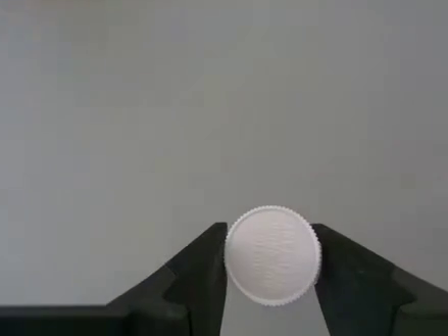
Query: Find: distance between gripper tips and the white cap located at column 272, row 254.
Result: About 1in.
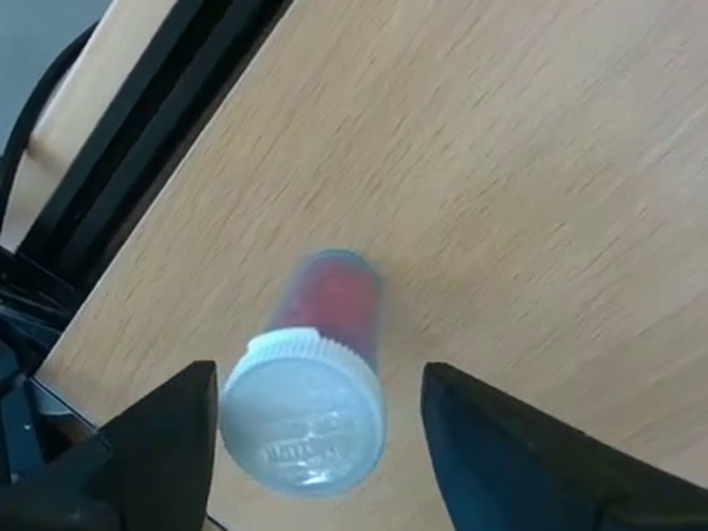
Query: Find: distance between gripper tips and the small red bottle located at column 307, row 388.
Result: About 1in.
